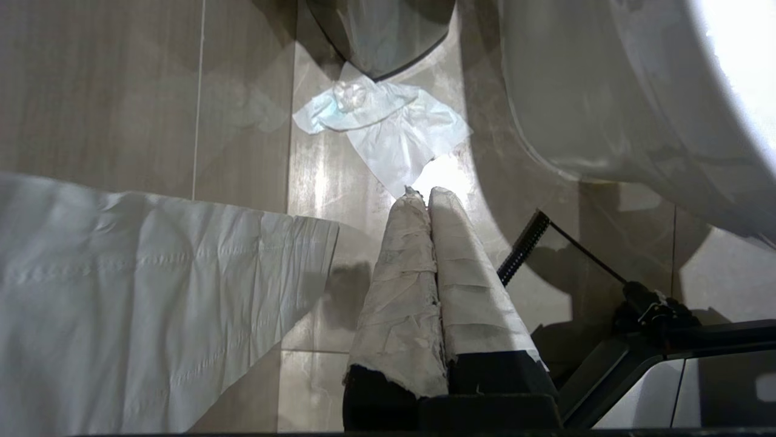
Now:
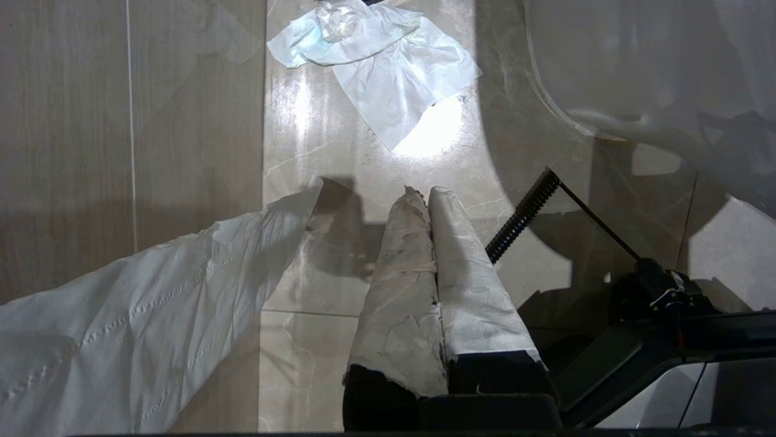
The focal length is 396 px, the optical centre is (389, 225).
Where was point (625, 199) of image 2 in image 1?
[612, 234]
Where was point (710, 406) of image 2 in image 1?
[698, 401]
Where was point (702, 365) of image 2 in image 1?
[682, 361]
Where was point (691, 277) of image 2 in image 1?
[688, 306]
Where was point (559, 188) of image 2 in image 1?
[549, 227]
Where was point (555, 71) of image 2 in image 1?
[534, 126]
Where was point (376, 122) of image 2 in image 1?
[384, 176]
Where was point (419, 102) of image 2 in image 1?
[420, 158]
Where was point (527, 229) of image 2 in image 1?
[524, 265]
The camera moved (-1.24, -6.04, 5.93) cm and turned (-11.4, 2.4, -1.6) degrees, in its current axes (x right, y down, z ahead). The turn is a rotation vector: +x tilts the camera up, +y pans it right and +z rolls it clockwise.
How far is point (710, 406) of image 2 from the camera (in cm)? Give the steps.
Same point in image 1: (698, 401)
Lens distortion: small
Corrected for the turn = (698, 401) rotated by (11.4, -2.4, 1.6) degrees = (650, 317)
Shift in y = 317 - 406 = -89 px
Pixels from centre = 317 - 225 = 92 px
Depth = (focal length × move down - pixels from centre × move ahead) / shift = (396 × (-6.04) - 92 × 5.93) / (-89) = (-2391.84 - 545.56) / (-89) = -2937.4 / (-89) = 33.0 cm
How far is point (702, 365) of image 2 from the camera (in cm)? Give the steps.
Same point in image 1: (682, 361)
Lens distortion: small
Corrected for the turn = (682, 361) rotated by (11.4, -2.4, 1.6) degrees = (642, 282)
Shift in y = 282 - 365 = -83 px
Pixels from centre = 282 - 225 = 57 px
Depth = (focal length × move down - pixels from centre × move ahead) / shift = (396 × (-6.04) - 57 × 5.93) / (-83) = (-2391.84 - 338.01) / (-83) = -2729.85 / (-83) = 32.9 cm
